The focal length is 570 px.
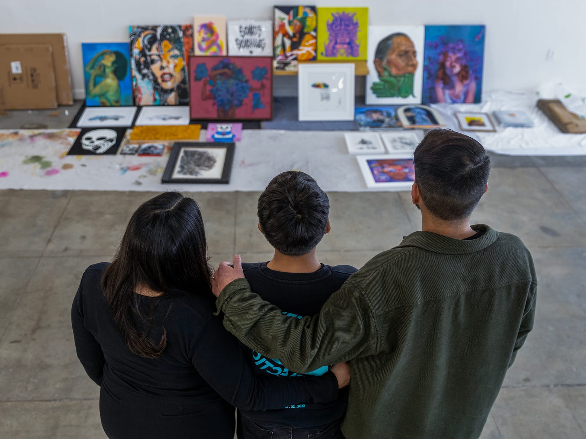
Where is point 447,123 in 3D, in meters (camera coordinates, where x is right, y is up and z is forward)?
(1.43, 0.89, 5.26)

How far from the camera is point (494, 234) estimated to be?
1.36m

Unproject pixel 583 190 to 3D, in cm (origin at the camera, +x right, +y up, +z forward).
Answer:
(218, 21, 426)

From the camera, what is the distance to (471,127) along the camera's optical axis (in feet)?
17.0

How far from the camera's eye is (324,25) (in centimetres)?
539

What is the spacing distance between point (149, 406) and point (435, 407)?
2.47 ft

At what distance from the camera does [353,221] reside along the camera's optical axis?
3862 millimetres

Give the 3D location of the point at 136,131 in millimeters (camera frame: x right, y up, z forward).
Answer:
(-1352, 759, 4967)

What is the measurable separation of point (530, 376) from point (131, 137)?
3619 millimetres

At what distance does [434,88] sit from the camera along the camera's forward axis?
563cm

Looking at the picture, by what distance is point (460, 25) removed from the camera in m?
5.52

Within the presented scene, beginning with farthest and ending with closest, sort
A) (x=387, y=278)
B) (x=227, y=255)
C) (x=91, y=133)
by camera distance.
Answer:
1. (x=91, y=133)
2. (x=227, y=255)
3. (x=387, y=278)

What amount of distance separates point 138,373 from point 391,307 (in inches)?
27.2

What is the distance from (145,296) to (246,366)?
0.30 metres

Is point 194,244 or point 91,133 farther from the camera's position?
point 91,133

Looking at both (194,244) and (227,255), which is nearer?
(194,244)

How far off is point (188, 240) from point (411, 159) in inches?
134

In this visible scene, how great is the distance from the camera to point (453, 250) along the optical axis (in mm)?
1318

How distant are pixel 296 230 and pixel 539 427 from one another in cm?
174

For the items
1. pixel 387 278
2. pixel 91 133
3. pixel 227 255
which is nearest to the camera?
pixel 387 278

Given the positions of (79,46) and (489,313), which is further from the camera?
(79,46)

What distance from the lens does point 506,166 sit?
4.61 meters

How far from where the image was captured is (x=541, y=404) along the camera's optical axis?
2.57 meters
